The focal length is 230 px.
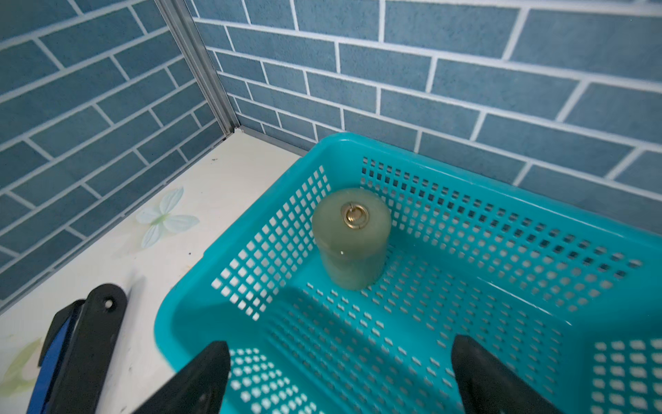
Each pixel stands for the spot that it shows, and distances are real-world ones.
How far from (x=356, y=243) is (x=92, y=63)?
0.449 metres

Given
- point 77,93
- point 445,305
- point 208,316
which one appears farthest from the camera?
point 77,93

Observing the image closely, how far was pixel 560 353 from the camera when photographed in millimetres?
228

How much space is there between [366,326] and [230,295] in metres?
0.148

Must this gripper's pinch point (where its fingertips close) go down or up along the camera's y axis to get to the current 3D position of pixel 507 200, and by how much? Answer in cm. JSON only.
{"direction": "up", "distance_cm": 6.2}

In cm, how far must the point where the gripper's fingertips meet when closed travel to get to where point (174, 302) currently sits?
15.5

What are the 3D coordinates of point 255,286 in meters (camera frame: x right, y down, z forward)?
(-0.089, 0.078, 0.265)

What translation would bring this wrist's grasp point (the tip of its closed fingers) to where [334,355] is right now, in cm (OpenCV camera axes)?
(0.1, 8.8, 14.9)

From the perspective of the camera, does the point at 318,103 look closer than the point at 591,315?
No

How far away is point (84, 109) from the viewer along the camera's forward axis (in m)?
0.345

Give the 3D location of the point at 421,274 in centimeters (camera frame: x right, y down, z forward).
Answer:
(10.9, 7.0, 28.7)

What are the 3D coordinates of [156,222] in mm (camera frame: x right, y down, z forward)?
(-298, 14, 389)

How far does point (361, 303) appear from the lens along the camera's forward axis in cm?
27.2

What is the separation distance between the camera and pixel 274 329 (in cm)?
26.4

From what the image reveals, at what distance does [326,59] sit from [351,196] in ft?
0.629

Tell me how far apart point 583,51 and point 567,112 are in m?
0.048

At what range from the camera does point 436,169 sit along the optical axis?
0.772 feet

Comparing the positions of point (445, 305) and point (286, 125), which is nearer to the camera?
point (445, 305)

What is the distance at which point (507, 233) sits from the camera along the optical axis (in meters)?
0.228

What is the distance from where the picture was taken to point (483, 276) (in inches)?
10.73

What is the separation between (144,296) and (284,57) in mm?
371

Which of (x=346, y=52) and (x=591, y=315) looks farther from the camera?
(x=346, y=52)

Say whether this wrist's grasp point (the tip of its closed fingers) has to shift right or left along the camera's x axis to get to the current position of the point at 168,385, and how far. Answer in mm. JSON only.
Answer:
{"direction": "left", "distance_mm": 51}

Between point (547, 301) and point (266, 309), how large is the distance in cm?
30.4

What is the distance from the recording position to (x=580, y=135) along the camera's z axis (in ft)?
0.740

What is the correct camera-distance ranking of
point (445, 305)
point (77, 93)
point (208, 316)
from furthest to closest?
point (77, 93) → point (445, 305) → point (208, 316)

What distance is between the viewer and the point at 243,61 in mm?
406
